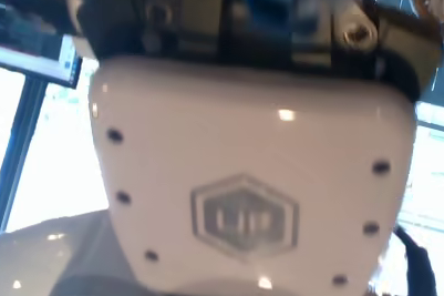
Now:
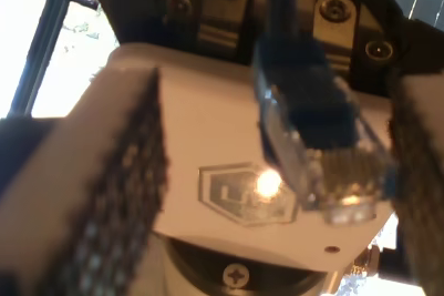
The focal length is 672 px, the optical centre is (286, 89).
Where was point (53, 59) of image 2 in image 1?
[35, 138]
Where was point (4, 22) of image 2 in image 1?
out of view
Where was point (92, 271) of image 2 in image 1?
on the gripper
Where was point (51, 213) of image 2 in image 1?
on the gripper
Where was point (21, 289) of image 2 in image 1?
on the gripper
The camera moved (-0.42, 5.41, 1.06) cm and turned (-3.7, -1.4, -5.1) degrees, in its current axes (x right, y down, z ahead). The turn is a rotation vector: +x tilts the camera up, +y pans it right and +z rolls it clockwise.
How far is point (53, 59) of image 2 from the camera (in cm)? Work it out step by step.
Match in image 1: (35, 138)
Lens distortion: small
With the camera's turn undone = (35, 138) rotated by (3.7, 1.4, 5.1) degrees = (53, 73)
Shift in y = 73 - 59 = 14 px
Pixels from centre = 73 - 89 = -16 px
Depth = (focal length * move down - pixels from centre * move ahead) / shift = (672 * 5.41 - (-16) * 1.06) / 14 = (3635.52 - (-16.96)) / 14 = 3652.48 / 14 = 260.9 cm
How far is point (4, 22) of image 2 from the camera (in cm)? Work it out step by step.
Match in image 1: out of view, so can't triangulate
Depth ~ 257.0 cm
